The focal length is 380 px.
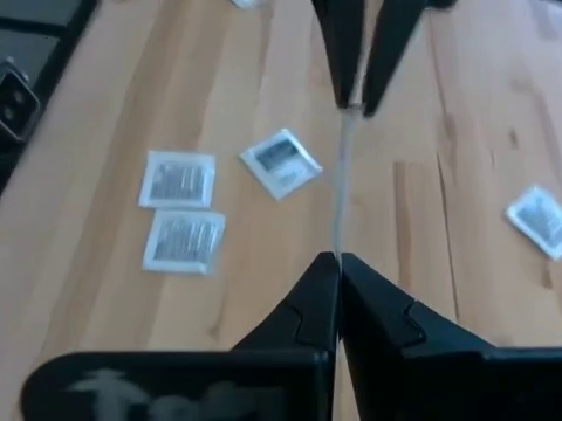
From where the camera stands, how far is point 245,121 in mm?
361

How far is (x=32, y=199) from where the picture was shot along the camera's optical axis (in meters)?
0.313

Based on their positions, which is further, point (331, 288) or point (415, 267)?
point (415, 267)

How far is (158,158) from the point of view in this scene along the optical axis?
335 mm

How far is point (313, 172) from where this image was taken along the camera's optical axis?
0.337 metres

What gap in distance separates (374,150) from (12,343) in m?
0.314

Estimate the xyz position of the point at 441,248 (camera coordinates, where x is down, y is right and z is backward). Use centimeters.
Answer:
(3.2, 13.4, -30.9)

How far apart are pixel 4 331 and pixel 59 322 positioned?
0.034 m

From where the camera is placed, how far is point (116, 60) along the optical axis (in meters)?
0.389

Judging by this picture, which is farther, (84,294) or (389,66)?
(84,294)

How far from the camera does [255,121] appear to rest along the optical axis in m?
0.361

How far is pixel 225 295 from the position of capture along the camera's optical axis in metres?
0.285

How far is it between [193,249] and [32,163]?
0.518 feet

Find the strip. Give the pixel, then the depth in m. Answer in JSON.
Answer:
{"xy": [341, 186], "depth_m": 0.330}

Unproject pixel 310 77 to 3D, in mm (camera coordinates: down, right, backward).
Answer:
(-137, 31, -391)

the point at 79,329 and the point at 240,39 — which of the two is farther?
the point at 240,39

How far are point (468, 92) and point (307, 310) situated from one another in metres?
0.404

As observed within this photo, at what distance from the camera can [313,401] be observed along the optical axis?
0.034 meters
